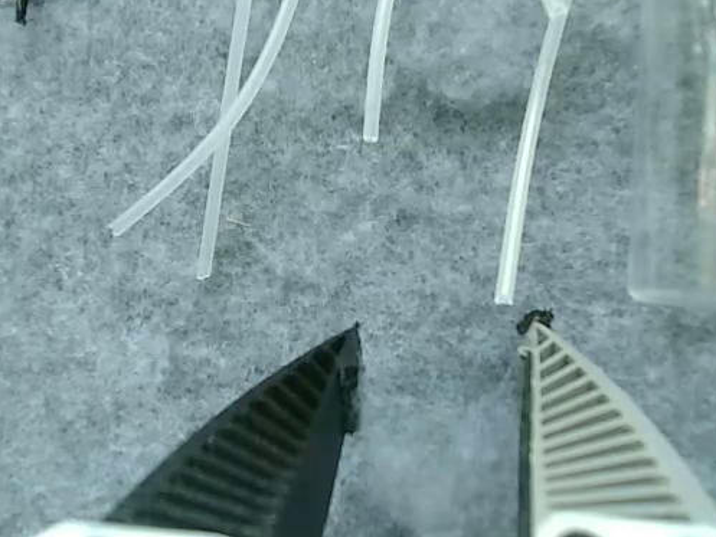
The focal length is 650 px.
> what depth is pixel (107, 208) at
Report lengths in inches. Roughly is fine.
approx. 6 inches
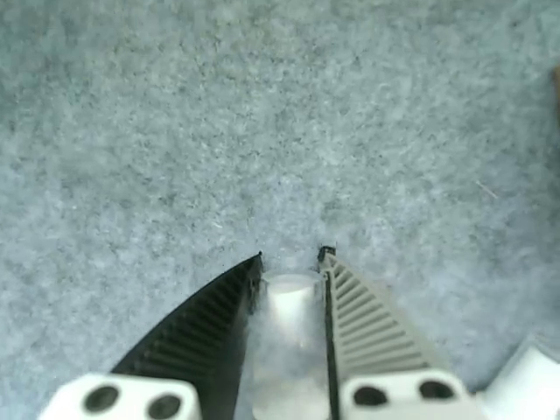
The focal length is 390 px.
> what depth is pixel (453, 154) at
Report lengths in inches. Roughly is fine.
approx. 4 inches
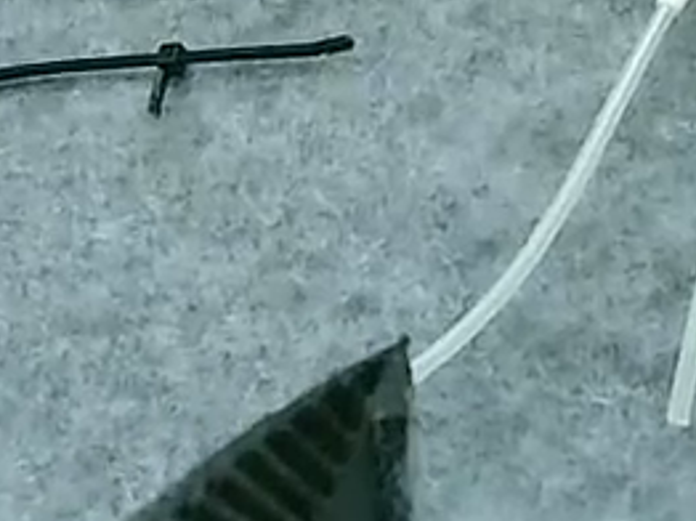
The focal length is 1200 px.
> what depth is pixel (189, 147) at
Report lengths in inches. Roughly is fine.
approx. 9 inches
